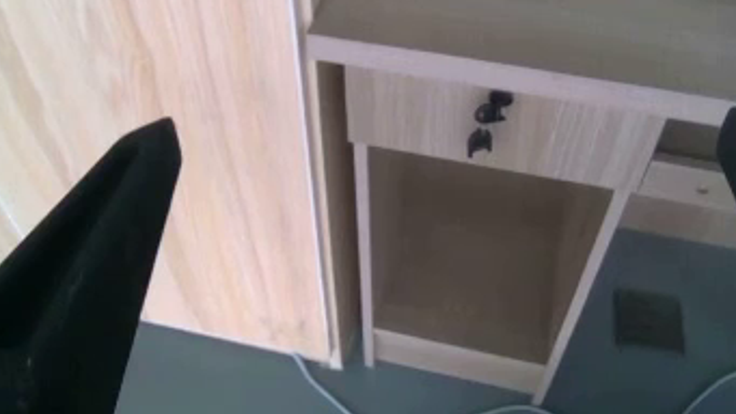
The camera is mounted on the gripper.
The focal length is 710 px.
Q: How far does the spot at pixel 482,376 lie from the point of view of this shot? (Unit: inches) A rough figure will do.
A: 43
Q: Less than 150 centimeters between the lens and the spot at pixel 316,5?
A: Yes.
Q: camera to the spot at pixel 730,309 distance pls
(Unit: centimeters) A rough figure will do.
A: 118
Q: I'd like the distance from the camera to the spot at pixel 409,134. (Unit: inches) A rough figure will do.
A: 27
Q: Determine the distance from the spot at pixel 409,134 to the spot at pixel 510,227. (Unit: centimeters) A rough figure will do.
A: 51
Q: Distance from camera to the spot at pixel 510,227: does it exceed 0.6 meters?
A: Yes.
